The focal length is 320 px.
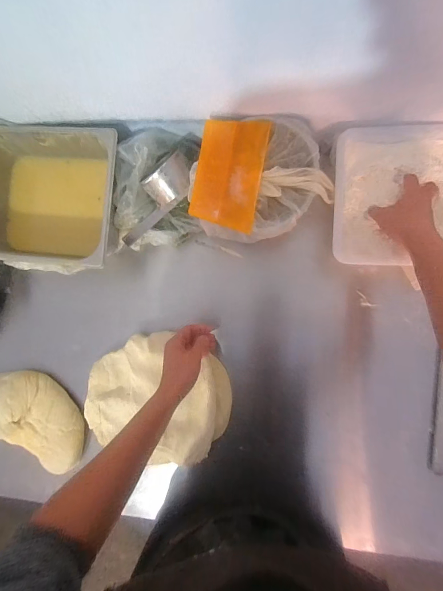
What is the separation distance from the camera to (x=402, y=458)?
659mm

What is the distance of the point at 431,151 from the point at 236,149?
355mm

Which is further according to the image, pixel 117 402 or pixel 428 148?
pixel 117 402

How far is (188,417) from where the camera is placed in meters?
0.65

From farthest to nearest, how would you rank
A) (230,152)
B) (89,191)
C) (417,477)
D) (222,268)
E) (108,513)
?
(222,268), (89,191), (417,477), (230,152), (108,513)

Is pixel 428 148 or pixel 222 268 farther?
pixel 222 268

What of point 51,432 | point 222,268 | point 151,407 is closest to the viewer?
point 151,407

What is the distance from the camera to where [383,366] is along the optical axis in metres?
0.70

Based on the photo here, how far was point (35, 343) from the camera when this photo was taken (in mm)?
801

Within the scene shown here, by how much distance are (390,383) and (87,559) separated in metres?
0.62

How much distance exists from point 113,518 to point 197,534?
14.0cm

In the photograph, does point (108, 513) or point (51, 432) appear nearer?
point (108, 513)

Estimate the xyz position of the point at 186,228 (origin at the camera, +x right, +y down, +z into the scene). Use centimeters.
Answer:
(-7.2, -13.7, 65.1)

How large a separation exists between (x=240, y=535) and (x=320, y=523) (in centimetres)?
37.1

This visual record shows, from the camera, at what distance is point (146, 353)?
2.181 ft

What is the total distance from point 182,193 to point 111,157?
0.482ft

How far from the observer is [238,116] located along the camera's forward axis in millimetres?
566

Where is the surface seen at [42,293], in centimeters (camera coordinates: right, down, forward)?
(-45.3, -0.5, 80.7)

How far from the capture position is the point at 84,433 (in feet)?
2.37

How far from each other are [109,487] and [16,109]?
0.69 meters

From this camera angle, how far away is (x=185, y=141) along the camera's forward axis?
0.66 metres

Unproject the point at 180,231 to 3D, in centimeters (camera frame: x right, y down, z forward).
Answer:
(-8.3, -13.0, 64.9)

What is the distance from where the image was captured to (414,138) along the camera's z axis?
552mm
